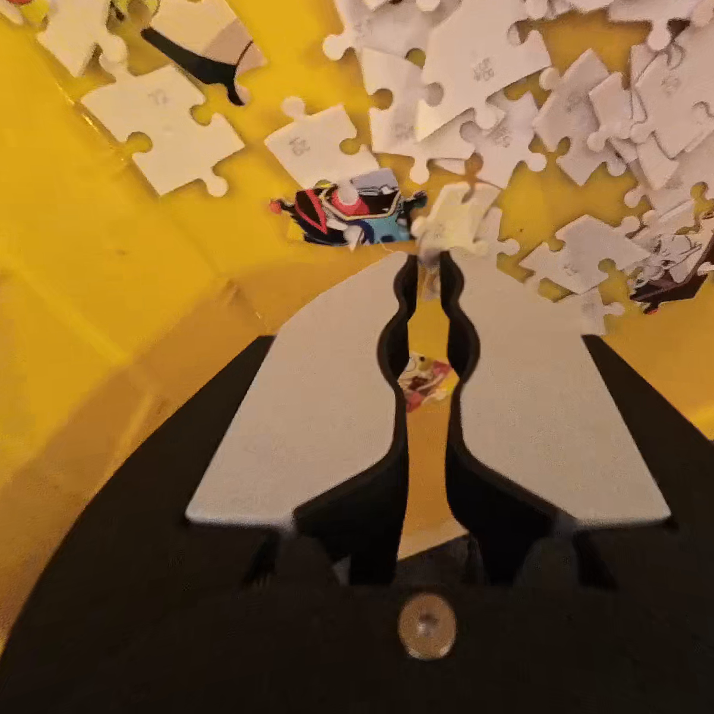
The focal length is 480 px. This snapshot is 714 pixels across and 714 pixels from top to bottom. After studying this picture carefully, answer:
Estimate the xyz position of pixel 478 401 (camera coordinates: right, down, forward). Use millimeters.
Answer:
(21, 7, 79)

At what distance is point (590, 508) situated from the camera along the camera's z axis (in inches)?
2.47

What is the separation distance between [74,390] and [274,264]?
2.61 inches

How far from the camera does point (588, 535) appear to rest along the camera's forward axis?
61 millimetres

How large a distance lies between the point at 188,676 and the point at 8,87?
11.7 cm

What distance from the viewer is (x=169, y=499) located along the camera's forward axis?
0.073 meters

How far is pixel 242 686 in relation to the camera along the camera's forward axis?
0.052 metres

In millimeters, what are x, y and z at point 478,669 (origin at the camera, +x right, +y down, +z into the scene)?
(12, 29, 49)

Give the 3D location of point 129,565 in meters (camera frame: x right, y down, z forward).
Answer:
(-0.026, 0.024, 0.067)

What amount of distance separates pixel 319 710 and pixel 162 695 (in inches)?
0.58

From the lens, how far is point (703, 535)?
0.190ft

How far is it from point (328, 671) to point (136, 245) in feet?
0.355

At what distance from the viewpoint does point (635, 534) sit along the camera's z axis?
6.0cm

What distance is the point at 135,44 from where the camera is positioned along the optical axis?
11.3cm

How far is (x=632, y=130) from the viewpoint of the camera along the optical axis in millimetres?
114

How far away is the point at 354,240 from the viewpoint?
14.3 cm
